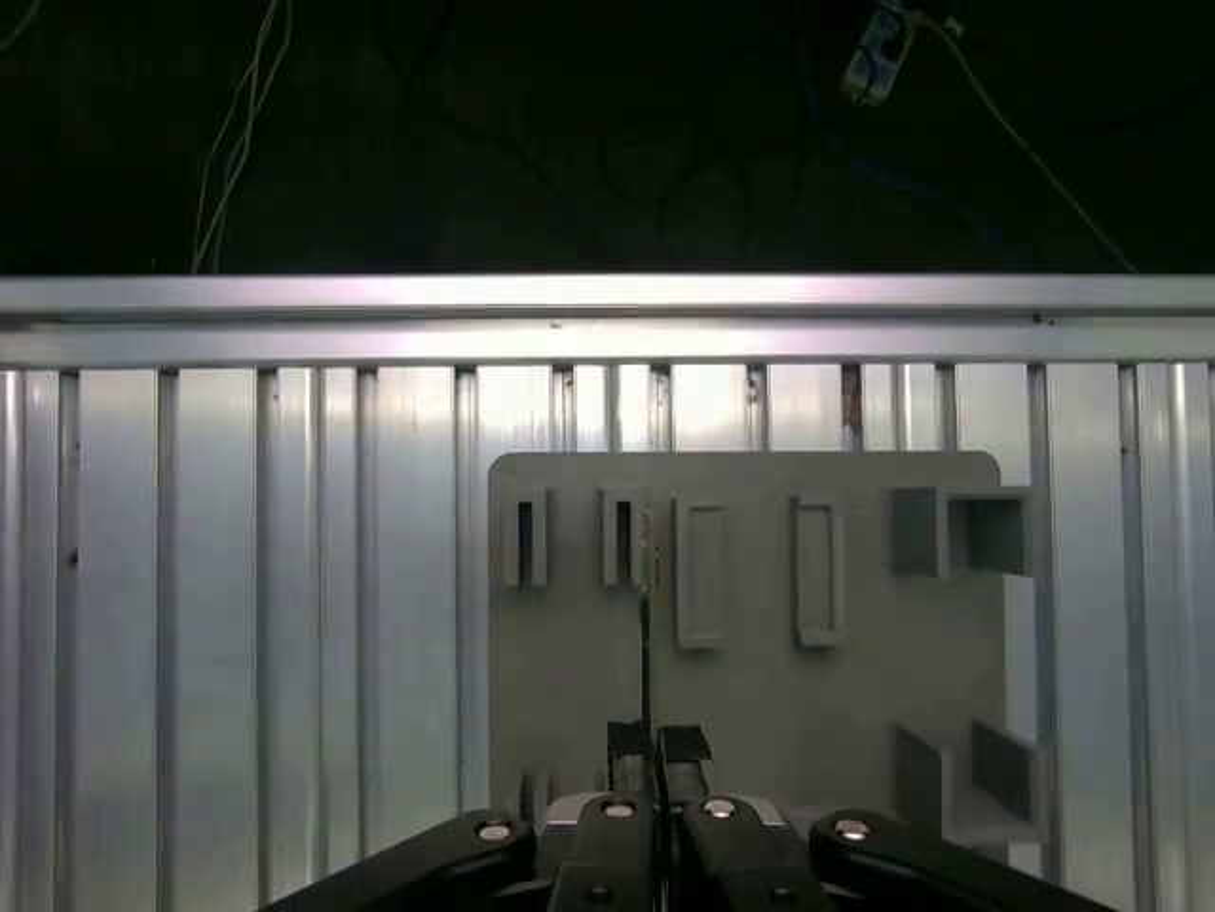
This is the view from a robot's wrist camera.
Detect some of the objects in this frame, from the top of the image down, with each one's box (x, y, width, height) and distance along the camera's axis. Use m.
- white cable: [192, 0, 100, 274], 1.129 m
- white power strip: [841, 0, 76, 106], 1.160 m
- gray plastic board: [488, 452, 516, 361], 0.298 m

